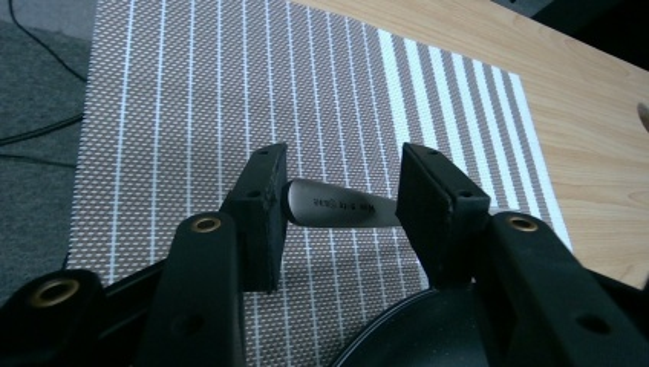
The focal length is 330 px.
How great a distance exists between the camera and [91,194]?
12.2 cm

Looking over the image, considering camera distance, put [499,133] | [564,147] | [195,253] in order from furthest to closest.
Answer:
[564,147]
[499,133]
[195,253]

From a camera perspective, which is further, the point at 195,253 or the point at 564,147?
the point at 564,147

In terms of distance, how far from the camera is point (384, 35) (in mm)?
222

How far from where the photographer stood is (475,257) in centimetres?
8.2

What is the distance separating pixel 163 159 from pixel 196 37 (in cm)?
6.5

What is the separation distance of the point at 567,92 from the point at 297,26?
284mm

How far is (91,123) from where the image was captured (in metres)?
0.129

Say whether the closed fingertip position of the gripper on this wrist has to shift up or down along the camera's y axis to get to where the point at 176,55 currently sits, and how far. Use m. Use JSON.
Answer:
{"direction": "up", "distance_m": 0.055}

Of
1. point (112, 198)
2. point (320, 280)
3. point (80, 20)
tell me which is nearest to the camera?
point (112, 198)

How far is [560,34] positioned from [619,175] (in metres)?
0.161

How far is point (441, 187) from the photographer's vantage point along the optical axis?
0.275ft

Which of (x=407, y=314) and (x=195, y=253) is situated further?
(x=407, y=314)

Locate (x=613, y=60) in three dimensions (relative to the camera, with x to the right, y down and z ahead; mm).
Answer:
(352, -151, 403)

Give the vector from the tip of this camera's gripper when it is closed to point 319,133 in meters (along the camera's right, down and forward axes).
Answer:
(-0.008, -0.022, 0.067)

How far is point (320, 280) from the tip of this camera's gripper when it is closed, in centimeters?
6.7

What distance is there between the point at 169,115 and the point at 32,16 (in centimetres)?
87.8

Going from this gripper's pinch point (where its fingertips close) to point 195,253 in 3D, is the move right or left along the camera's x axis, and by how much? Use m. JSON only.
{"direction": "left", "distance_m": 0.030}

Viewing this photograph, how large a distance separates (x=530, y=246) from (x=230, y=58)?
0.497 ft

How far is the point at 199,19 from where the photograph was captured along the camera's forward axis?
163mm

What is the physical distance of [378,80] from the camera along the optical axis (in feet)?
0.678

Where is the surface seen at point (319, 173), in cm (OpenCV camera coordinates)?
(-0.3, -0.5, 16.8)

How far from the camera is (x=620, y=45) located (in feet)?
3.932

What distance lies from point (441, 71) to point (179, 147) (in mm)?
188

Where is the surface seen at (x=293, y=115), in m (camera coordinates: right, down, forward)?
(-0.016, -0.035, 0.171)

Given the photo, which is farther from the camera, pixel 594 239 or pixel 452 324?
pixel 594 239

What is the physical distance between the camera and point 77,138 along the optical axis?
0.685 metres
